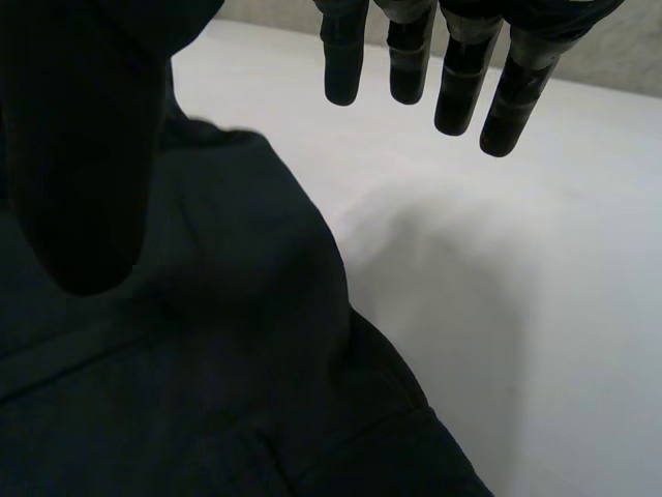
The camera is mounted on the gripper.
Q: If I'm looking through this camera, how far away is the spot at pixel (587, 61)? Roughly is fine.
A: Approximately 51 cm.
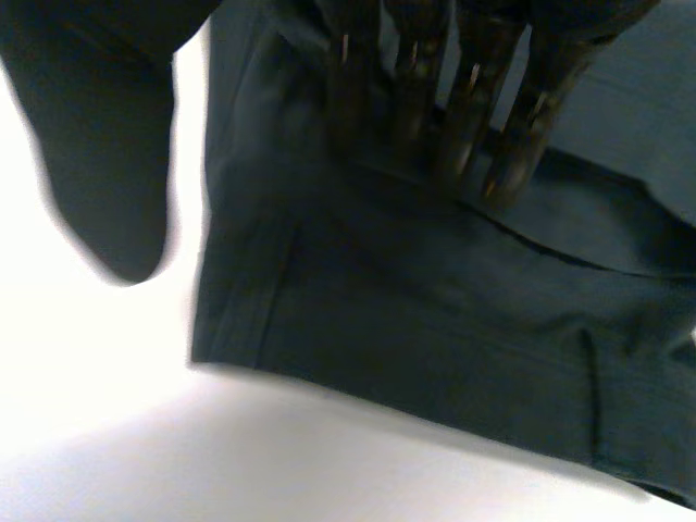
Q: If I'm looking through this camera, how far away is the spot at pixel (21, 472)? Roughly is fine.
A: Approximately 27 cm.
